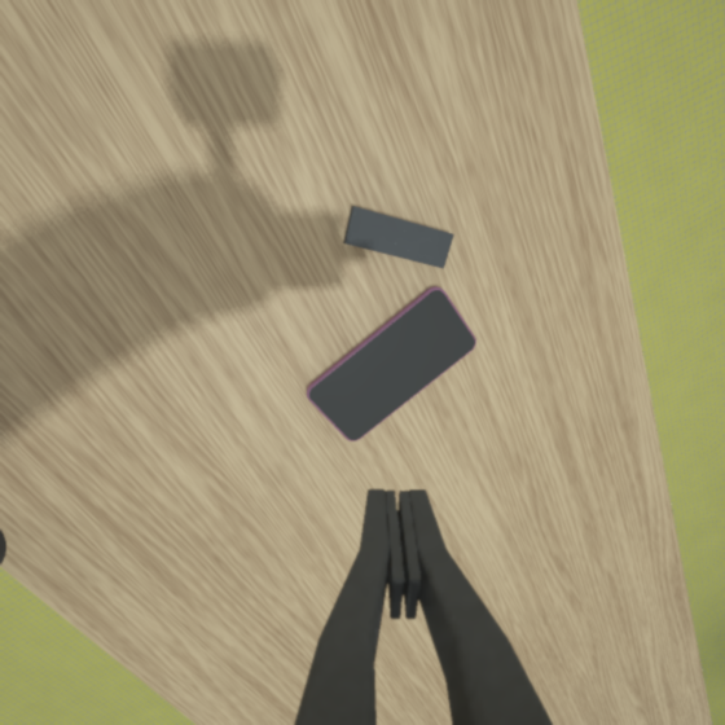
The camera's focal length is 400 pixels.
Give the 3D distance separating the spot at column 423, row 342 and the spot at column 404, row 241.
3 inches
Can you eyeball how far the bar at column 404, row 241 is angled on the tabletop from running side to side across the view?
14°
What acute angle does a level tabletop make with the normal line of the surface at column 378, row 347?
90°
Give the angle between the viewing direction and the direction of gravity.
23°
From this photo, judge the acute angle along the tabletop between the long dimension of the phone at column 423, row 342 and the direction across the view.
37°
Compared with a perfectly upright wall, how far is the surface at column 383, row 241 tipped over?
90°
